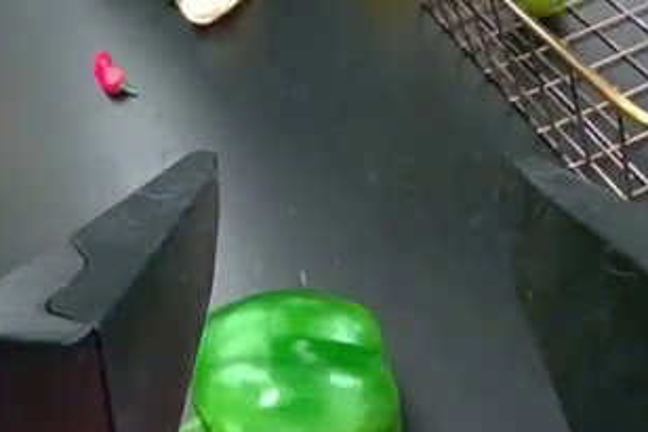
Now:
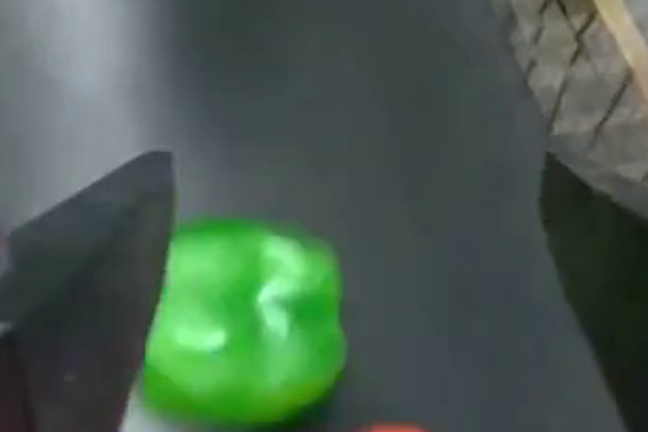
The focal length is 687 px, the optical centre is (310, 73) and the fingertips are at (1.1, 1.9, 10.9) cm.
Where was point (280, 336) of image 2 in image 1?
[336, 385]
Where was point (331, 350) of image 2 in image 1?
[384, 394]
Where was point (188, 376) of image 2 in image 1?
out of view
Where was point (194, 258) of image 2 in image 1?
[251, 331]
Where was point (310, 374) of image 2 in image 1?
[371, 419]
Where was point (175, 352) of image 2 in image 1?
[247, 414]
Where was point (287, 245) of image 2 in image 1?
[329, 307]
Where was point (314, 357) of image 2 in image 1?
[369, 403]
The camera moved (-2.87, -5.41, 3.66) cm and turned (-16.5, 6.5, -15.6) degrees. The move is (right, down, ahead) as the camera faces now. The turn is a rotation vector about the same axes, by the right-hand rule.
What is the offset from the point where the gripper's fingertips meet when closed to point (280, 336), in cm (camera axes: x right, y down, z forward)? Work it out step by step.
Same point in image 1: (336, 385)
Lens distortion: small
Corrected for the turn = (336, 385) rotated by (16.5, -6.5, 15.6) degrees = (206, 158)
Disparity in y = 158 - 336 = -178 px
Pixels from centre = 158 - 73 = 85 px
Depth = (focal length × move down - pixels from centre × move ahead) / disparity = (687 × (-5.41) - 85 × 3.66) / (-178) = (-3716.67 - 311.1) / (-178) = -4027.77 / (-178) = 22.6 cm
Right of the camera = (x - centre x) × depth / focal length = (280 - 310) × 22.6 / 687 = -1.0 cm
Down from the camera = (y - centre y) × depth / focal length = (336 - 73) × 22.6 / 687 = 8.7 cm
From the fingertips = (right, down, depth) - fingertips = (-1.0, 8.7, 22.6) - (1.1, 1.9, 10.9) = (-2.1, 6.8, 11.7) cm
Between the fingers? no
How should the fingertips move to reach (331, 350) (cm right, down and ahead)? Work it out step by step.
Same point in image 1: (384, 394)
Lens distortion: small
Corrected for the turn = (384, 394) rotated by (16.5, -6.5, 15.6) degrees = (247, 175)
Disparity in y = 175 - 350 = -175 px
Pixels from centre = 175 - 73 = 102 px
Depth = (focal length × move down - pixels from centre × move ahead) / disparity = (687 × (-5.41) - 102 × 3.66) / (-175) = (-3716.67 - 373.32) / (-175) = -4089.99 / (-175) = 23.4 cm
Right of the camera = (x - centre x) × depth / focal length = (331 - 310) × 23.4 / 687 = 0.7 cm
Down from the camera = (y - centre y) × depth / focal length = (350 - 73) × 23.4 / 687 = 9.4 cm
From the fingertips = (right, down, depth) - fingertips = (0.7, 9.4, 23.4) - (1.1, 1.9, 10.9) = (-0.4, 7.5, 12.5) cm
Between the fingers? no
